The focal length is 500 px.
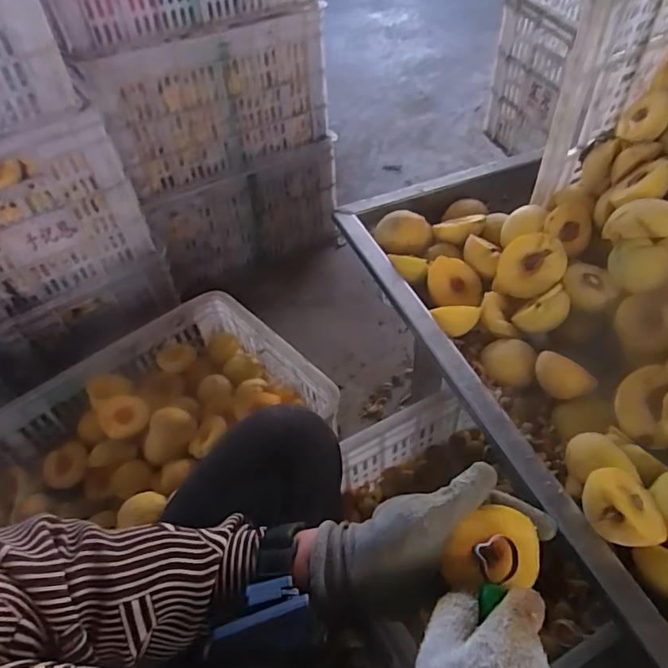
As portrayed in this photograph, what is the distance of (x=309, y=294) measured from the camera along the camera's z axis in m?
1.346

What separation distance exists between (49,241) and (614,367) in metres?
0.878

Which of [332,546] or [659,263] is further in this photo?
[659,263]

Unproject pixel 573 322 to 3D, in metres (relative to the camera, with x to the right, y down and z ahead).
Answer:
(0.283, -0.010, 0.585)

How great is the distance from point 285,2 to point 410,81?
120.0cm

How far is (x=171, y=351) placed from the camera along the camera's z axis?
89.6 centimetres

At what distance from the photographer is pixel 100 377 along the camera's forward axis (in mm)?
818

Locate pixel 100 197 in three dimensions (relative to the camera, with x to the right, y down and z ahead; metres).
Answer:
(-0.385, -0.217, 0.877)

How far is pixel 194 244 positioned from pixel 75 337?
1.273 ft

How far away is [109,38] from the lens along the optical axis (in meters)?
0.952

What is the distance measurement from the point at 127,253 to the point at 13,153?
231mm

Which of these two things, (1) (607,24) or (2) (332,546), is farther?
(1) (607,24)

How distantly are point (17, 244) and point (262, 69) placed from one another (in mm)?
591

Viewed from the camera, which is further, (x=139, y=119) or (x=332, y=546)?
(x=139, y=119)

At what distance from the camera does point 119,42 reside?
3.150 feet

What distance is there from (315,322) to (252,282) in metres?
0.202

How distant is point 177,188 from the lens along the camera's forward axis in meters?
1.152

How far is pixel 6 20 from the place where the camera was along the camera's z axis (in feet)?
2.327

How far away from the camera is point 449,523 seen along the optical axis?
316mm

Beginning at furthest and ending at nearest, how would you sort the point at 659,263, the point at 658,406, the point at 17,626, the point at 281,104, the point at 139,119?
the point at 281,104, the point at 139,119, the point at 659,263, the point at 658,406, the point at 17,626

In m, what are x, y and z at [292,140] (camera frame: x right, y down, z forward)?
(-0.093, -0.439, 1.233)

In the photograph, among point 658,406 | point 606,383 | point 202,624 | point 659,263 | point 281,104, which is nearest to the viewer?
point 202,624

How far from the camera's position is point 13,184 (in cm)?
80.2
